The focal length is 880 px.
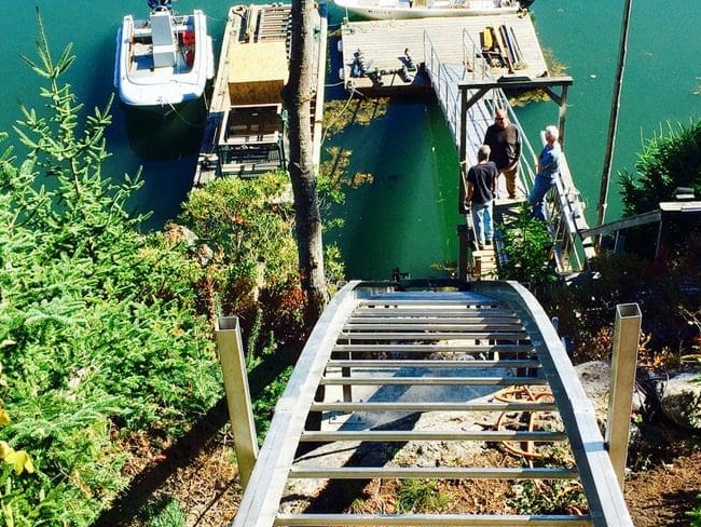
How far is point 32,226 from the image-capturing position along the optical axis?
6.00 metres

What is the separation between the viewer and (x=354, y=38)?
22.2 metres

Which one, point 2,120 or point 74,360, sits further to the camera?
point 2,120

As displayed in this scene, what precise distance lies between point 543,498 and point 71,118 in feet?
12.9

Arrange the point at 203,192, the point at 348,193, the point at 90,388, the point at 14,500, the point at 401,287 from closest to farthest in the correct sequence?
the point at 14,500 < the point at 90,388 < the point at 401,287 < the point at 203,192 < the point at 348,193

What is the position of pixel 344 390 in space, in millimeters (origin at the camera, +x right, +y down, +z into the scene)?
(-38, 938, 6518)

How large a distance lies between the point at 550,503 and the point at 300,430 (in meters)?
2.33

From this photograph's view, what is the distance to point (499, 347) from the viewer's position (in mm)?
4651

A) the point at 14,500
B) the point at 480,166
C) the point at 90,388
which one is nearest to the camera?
the point at 14,500

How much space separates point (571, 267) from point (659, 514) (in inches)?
276

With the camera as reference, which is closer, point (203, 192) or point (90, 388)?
point (90, 388)

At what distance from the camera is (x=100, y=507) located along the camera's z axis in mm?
5452

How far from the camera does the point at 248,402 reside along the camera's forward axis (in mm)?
3047

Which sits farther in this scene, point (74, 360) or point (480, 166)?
point (480, 166)

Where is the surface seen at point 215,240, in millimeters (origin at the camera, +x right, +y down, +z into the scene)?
(-1895, -323, 12588)

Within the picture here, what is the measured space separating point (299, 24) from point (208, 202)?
618 cm

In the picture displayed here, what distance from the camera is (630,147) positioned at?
59.7 ft

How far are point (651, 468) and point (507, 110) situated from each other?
885cm

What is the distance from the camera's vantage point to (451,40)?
21.8 m

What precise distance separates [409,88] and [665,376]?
1547 cm

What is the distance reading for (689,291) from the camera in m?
7.38

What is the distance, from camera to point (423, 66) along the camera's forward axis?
20629 millimetres

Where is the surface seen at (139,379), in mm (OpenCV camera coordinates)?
(-1354, 750, 5762)
